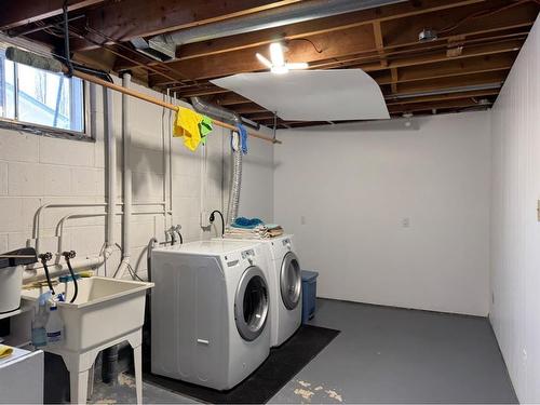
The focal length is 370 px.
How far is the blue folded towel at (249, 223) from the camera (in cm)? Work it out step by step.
Edges: (232, 221), (263, 224)
Real size ≈ 31.2 cm
Apparent size = sqrt((263 - 232)^2 + (224 - 221)^2) = 31 px
Distance = focal length * real size / apparent size = 370 * 31.2 / 31 = 372.4 cm
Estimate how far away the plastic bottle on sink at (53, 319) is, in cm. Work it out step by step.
Edges: (52, 301), (55, 342)
Real size ≈ 22.0 cm
Apparent size = sqrt((55 - 52)^2 + (342 - 301)^2) = 41 px
Distance = focal length * real size / apparent size = 370 * 22.0 / 41 = 198.5 cm
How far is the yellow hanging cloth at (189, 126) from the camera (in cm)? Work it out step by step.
Edges: (189, 108), (189, 149)
Real size ≈ 33.2 cm
Apparent size = 149 - 108 = 41 px
Distance = focal length * real size / apparent size = 370 * 33.2 / 41 = 299.6 cm
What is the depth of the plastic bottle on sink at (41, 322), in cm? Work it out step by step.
Edges: (43, 292), (38, 347)
Real size ≈ 28.7 cm
Apparent size = sqrt((43 - 38)^2 + (347 - 292)^2) = 55 px
Distance = focal length * real size / apparent size = 370 * 28.7 / 55 = 193.1 cm
